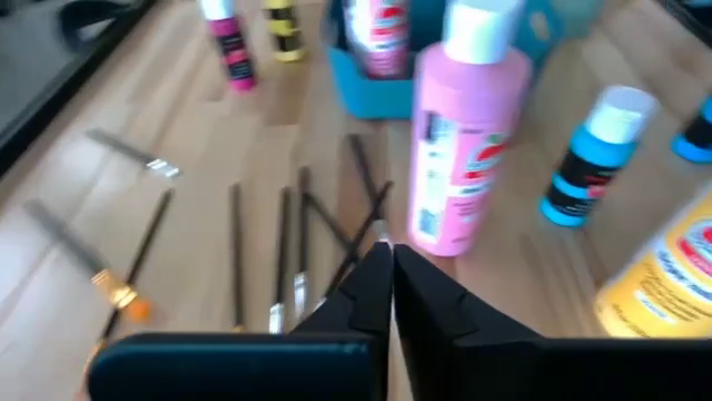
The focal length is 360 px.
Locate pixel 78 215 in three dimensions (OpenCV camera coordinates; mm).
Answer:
(-236, 10, 300)

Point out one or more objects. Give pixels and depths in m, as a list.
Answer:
- loose brown-handled paintbrushes (283,245): 0.266 m
- pink squeeze bottle (462,134): 0.170 m

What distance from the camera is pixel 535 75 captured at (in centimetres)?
30.3

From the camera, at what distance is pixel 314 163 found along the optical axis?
0.323 metres

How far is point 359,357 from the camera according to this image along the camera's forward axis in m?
0.034

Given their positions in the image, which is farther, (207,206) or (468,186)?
(207,206)

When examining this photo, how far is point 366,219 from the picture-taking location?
276 millimetres

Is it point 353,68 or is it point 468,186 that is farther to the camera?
point 353,68

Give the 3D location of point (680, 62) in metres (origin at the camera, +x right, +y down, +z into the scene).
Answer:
(0.347, -0.152, 0.384)

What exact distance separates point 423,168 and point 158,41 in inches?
18.68

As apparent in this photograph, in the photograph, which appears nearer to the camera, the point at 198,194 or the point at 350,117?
the point at 198,194

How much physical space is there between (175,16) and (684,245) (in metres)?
0.648

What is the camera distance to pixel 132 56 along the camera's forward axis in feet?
1.549

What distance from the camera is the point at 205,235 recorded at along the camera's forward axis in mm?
279

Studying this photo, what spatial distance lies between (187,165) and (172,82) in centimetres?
15.4

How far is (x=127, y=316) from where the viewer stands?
0.239 meters

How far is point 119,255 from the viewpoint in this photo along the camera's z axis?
272mm

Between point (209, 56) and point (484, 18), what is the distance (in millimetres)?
413
